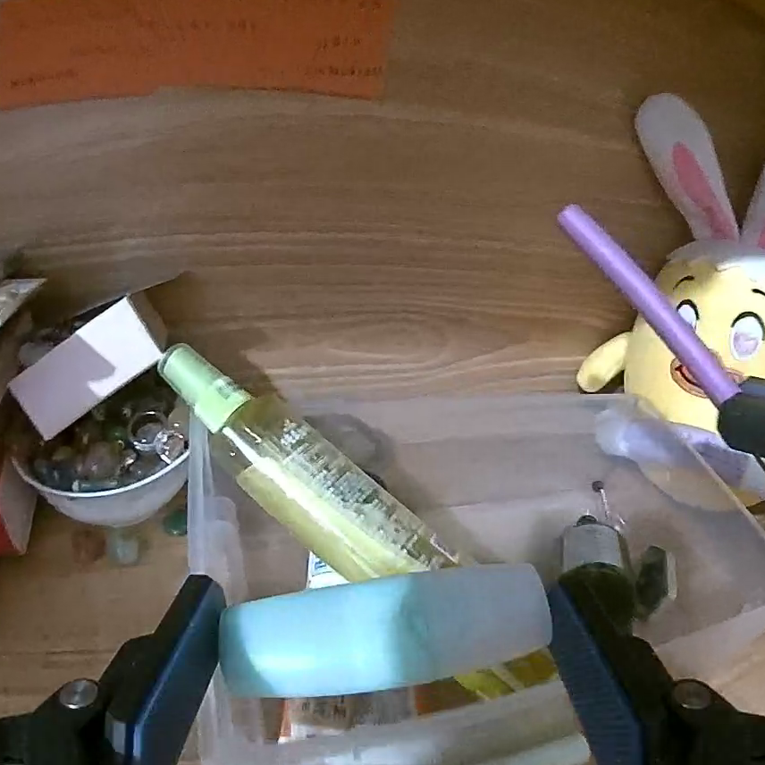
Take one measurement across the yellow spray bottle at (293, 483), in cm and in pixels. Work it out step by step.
Actual size ≈ 3.6 cm
Endpoints: (269, 512), (329, 442)
Size in the image = √((329 − 269)² + (512 − 442)²) = 92 px
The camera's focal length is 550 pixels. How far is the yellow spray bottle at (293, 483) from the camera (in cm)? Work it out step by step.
Distance from the camera = focal length × actual size ÷ size in the image = 550 × 3.6 ÷ 92 = 21.5 cm
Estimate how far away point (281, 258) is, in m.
0.292
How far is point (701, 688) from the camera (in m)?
0.072
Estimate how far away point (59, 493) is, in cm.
21.7
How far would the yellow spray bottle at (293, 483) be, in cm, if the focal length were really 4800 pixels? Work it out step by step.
Distance from the camera = focal length × actual size ÷ size in the image = 4800 × 3.6 ÷ 92 = 187.8 cm
